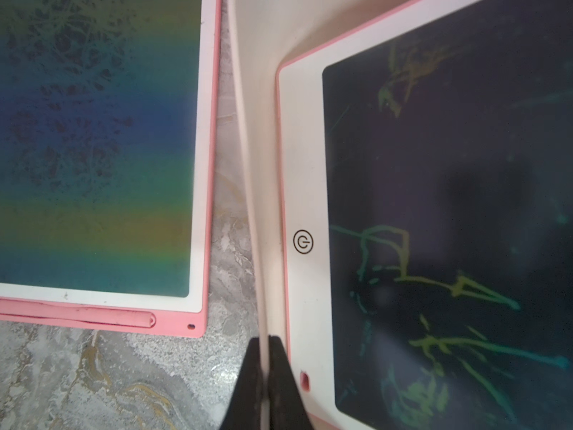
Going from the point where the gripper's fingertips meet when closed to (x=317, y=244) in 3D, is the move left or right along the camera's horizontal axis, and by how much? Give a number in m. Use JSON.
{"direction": "right", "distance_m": 0.026}

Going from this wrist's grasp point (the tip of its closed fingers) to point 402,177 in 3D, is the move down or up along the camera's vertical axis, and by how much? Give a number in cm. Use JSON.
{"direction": "up", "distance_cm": 6.5}

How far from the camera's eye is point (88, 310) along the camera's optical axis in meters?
0.148

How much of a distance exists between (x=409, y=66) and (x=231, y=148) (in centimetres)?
10.0

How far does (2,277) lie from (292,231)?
0.643ft

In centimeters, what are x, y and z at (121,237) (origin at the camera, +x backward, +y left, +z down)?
(-14.7, 10.7, 1.4)

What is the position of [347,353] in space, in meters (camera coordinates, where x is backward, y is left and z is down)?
(-0.138, -0.033, 0.071)

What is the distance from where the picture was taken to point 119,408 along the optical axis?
0.156 m

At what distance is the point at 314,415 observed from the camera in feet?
0.480

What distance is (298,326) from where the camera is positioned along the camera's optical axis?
152 mm

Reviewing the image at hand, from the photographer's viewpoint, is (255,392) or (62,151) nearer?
(255,392)

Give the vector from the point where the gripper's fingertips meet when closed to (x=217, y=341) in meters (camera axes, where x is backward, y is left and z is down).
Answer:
(-0.061, 0.038, 0.029)

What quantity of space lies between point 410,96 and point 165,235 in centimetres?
14.9

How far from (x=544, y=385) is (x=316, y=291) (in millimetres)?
90

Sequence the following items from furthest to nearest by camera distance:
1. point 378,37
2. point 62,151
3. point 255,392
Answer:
1. point 62,151
2. point 378,37
3. point 255,392

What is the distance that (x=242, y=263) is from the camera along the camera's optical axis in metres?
0.155

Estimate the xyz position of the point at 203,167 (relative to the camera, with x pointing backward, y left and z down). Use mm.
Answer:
(-147, 53, -28)

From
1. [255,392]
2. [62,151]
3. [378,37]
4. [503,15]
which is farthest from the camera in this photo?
[62,151]

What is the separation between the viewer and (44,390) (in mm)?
154

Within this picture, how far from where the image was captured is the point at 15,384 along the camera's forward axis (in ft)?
0.504

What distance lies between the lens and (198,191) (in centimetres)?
14.7

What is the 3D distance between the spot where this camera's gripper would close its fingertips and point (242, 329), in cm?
6.8

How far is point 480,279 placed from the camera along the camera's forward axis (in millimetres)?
102

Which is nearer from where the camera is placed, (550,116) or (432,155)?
(550,116)

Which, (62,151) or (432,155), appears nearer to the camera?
(432,155)

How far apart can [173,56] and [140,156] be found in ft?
0.203

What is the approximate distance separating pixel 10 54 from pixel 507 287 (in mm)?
293
